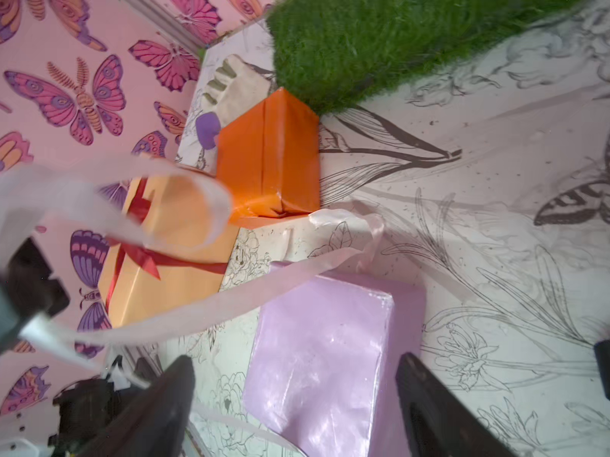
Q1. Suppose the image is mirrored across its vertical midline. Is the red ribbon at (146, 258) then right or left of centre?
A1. right

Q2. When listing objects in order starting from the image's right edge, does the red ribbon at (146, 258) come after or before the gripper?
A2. after

